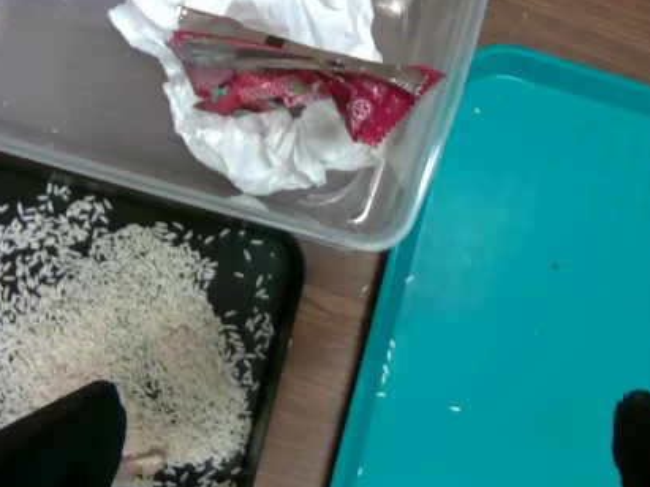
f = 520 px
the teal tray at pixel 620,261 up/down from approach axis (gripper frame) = 9.4 centimeters down
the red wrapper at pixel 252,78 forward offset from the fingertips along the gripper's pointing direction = 19.6 centimeters
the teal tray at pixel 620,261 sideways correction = 16.3 centimeters right
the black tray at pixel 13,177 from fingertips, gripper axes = 20.7 centimeters left; 3.1 centimeters down; 20.6 centimeters forward
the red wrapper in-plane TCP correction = 6.0 centimeters left; 2.7 centimeters up
